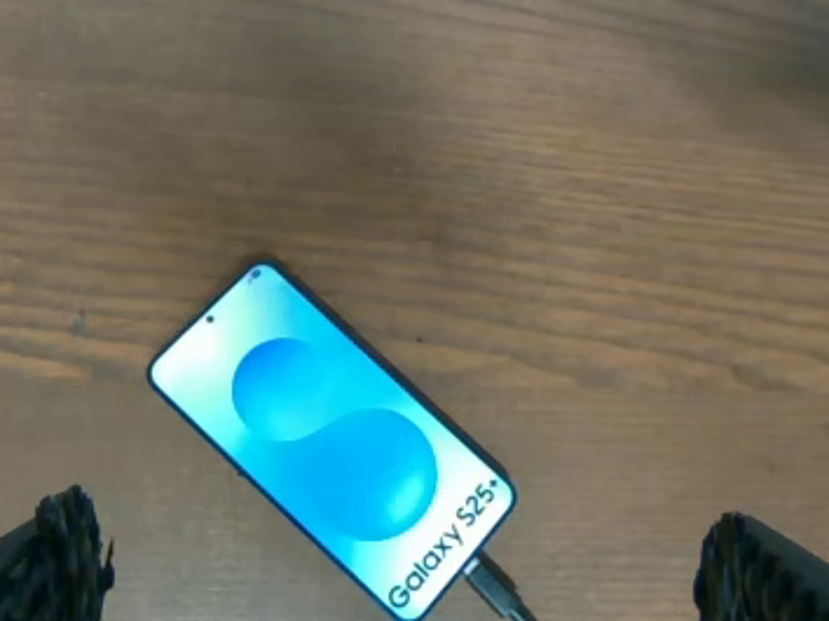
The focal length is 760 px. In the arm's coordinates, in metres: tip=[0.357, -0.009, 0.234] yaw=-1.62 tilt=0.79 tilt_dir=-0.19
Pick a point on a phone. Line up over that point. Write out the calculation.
Phone: at (289, 392)
Spot straight below the gripper: (315, 544)
Gap right in the picture ≈ -0.015 m
Gap up in the picture ≈ 0.062 m
Picture right, in the arm's axes = (cos(yaw), sin(yaw)) = (cos(-1.62), sin(-1.62)) = (-0.049, -0.999)
Picture up, in the arm's axes = (-sin(yaw), cos(yaw)) = (0.999, -0.049)
Move = gap right × picture right + gap up × picture up = -0.015 × (-0.049, -0.999) + 0.062 × (0.999, -0.049) = (0.063, 0.012) m
Target = tip + move = (0.357, -0.009) + (0.063, 0.012) = (0.420, 0.003) m
Distance to move = √(0.063² + 0.012²) = 0.064 m
Lined up to begin with (within 0.02 m)? 0.064 ≥ 0.02, so no
